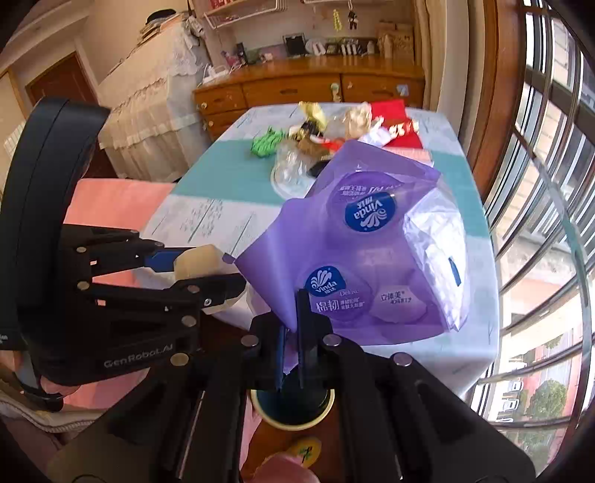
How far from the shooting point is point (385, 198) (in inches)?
4.29

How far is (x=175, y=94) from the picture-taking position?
3.581ft

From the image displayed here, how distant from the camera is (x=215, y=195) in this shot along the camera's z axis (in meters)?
0.453

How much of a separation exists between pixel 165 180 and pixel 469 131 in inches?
78.65

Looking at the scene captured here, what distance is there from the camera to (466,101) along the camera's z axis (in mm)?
523

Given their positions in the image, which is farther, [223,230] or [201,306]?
[223,230]

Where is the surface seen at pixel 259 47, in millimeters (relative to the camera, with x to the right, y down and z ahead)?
(-197, -1212, 1138)

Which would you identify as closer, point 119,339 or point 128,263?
point 119,339

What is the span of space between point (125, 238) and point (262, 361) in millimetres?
159

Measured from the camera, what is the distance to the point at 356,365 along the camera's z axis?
0.215 feet

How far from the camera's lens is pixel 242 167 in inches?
19.56

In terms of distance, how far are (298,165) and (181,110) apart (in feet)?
3.987

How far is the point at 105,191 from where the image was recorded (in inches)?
38.41

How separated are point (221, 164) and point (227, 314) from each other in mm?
368

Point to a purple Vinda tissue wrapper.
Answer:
[372, 260]

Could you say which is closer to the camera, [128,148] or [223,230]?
[223,230]

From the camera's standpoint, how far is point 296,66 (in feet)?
2.939

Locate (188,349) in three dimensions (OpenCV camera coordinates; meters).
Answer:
(-0.051, 0.058, 0.097)
